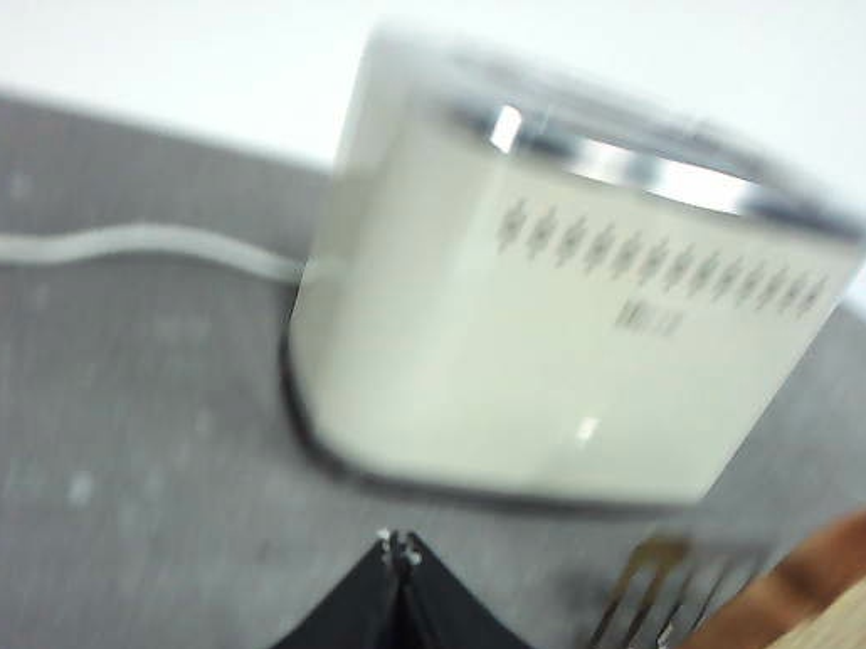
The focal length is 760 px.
offset fingertips→the rack at [654, 611], gripper frame, all three axes
Reply in plain English.
Travel 12.5 cm to the right, 15.4 cm down and 20.0 cm forward.

to point at the bread at [833, 614] how must the gripper move in left right and up down
Reply in plain English.
Move the gripper 12.8 cm to the right and 6.6 cm down.

Which way to the toaster at [555, 337] from the tool tip, left or right? Reply in plain English.
Right, that's it.

After a 3.4 cm push forward along its pointing axis, is the end effector still shy of the bread at [833, 614]? Answer yes or no.
yes

